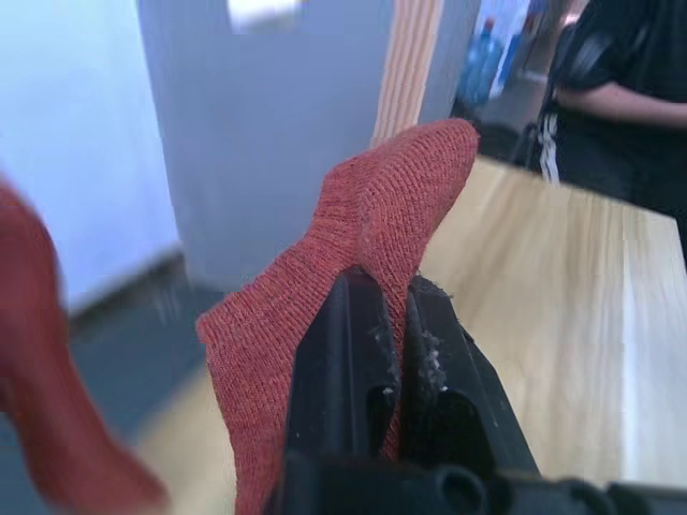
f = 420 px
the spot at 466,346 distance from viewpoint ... 2.8 inches
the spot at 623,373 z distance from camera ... 11.2 inches
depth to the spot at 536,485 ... 2.1 inches
